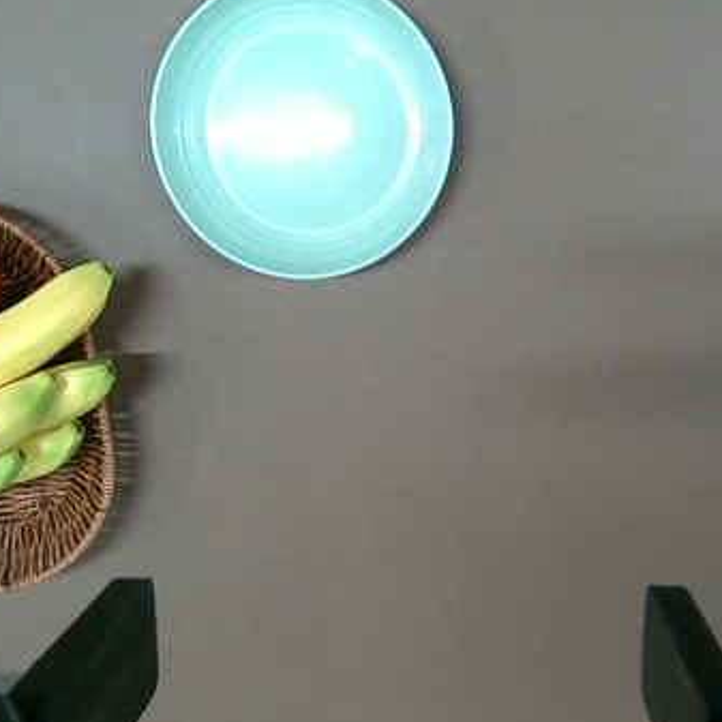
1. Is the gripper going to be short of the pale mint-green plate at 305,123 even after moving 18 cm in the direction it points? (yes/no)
Yes.
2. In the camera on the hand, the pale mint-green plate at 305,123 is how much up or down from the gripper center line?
15.8 cm up.
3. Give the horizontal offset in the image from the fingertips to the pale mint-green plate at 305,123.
9.1 cm to the left.
